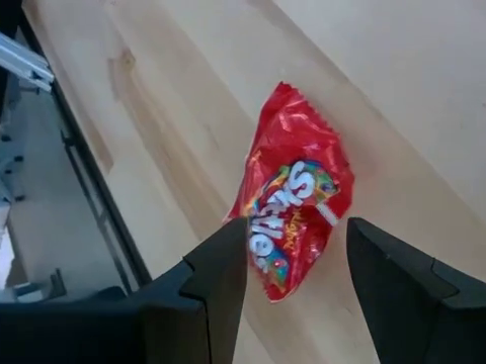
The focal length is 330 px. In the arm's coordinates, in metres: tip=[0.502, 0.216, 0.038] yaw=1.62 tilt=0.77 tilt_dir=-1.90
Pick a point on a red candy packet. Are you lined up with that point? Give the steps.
Red candy packet: at (295, 193)
Going straight down, the gripper lands at: (335, 226)
Offset right in the image ≈ -0.015 m
Offset up in the image ≈ 0.011 m
Image right, in the arm's axes = (cos(yaw), sin(yaw)) = (cos(1.62), sin(1.62)) = (-0.049, 0.999)
Image up, in the arm's axes = (-sin(yaw), cos(yaw)) = (-0.999, -0.049)
Move = offset right × image right + offset up × image up = -0.015 × (-0.049, 0.999) + 0.011 × (-0.999, -0.049) = (-0.010, -0.016) m
Target = tip + move = (0.502, 0.216) + (-0.010, -0.016) = (0.492, 0.200) m
Distance to move = √((-0.010)² + (-0.016)²) = 0.019 m
Lined up (within 0.02 m)? 0.019 < 0.02, so yes
